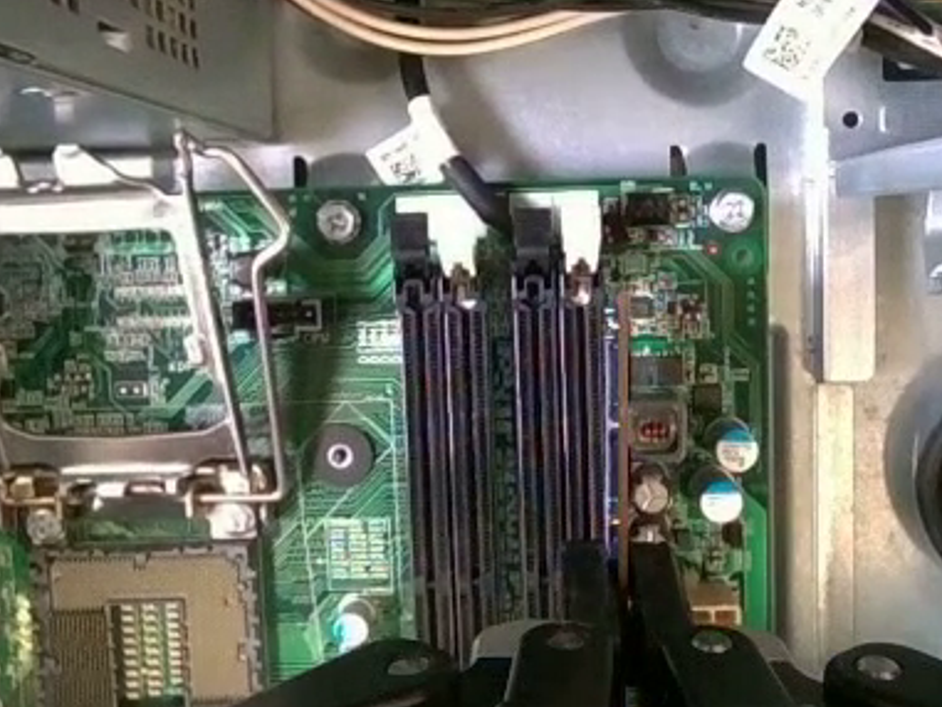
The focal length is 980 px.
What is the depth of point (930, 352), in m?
0.198
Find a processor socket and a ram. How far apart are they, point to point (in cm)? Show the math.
Processor socket: pixel (142, 641), depth: about 18.5 cm
Ram: pixel (619, 443), depth: about 17.7 cm
Offset in the image plane: about 9.8 cm
Depth offset = 18.5 - 17.7 = 0.8 cm
Straight-line distance = sqrt(offset in the image plane^2 + depth offset^2) = sqrt(9.8^2 + 0.8^2) = 9.8 cm
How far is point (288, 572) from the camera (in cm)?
18.5
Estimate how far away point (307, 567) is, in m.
0.185
